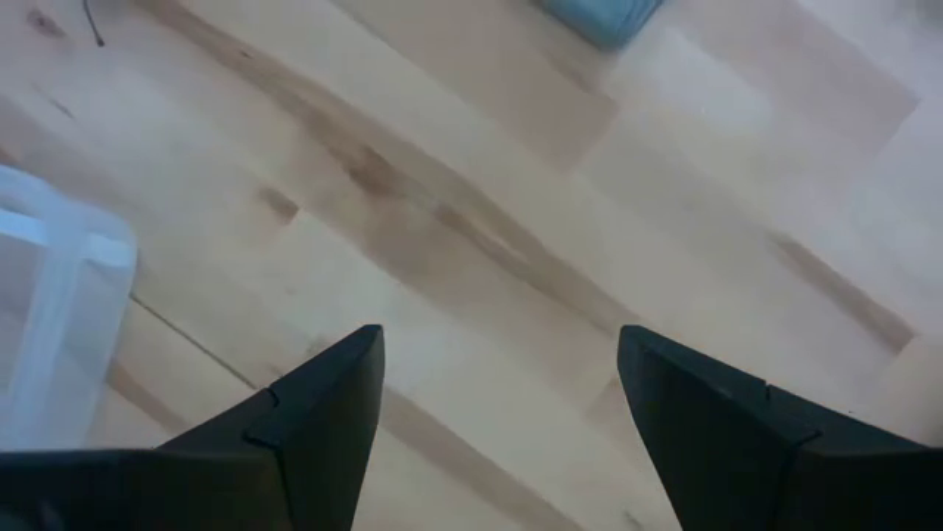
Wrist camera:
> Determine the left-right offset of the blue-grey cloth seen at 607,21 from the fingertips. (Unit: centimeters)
5.0 cm to the right.
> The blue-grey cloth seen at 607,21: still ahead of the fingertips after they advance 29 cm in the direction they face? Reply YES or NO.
NO.
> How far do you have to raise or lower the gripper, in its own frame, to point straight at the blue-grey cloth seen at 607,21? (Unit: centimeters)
8.2 cm up.
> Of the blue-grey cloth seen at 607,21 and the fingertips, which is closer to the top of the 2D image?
The blue-grey cloth seen at 607,21.
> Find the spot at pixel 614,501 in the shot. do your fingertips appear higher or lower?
Higher.
